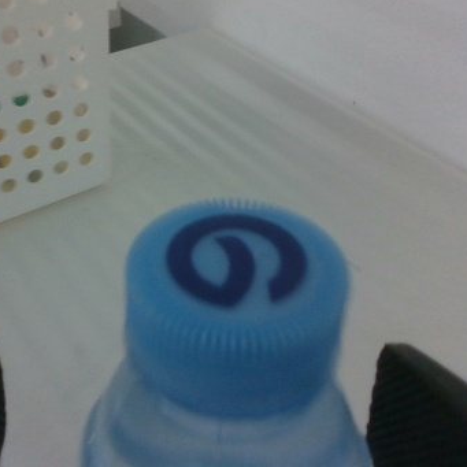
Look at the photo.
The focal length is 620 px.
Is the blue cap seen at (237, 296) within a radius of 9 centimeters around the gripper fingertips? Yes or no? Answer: No
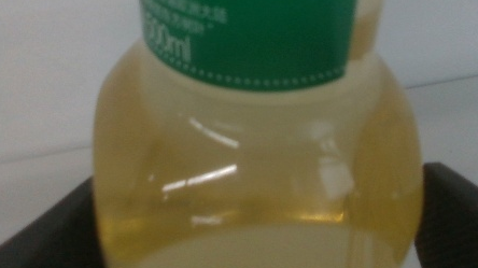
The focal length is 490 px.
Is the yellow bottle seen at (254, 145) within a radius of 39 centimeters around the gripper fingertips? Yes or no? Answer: Yes
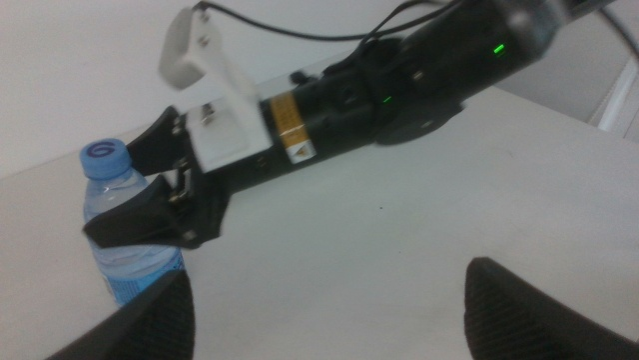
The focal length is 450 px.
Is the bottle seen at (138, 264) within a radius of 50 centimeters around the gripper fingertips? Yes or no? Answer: Yes
